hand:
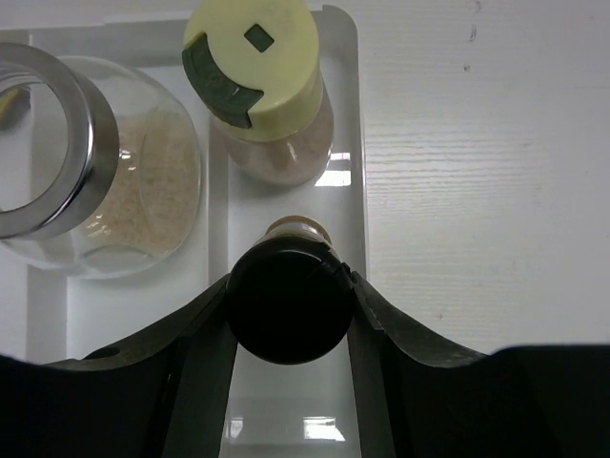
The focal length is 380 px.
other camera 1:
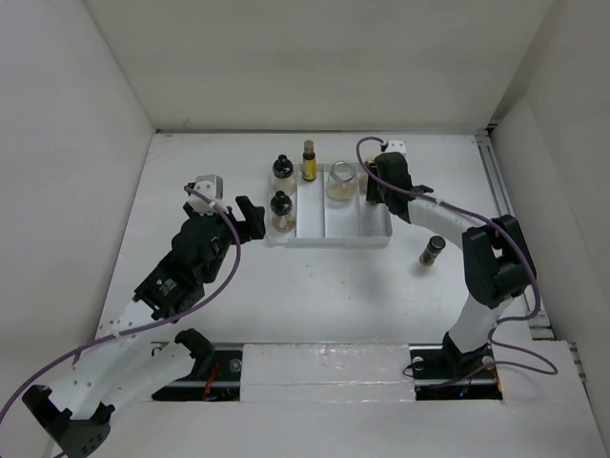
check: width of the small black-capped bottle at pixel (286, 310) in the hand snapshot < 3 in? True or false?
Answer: true
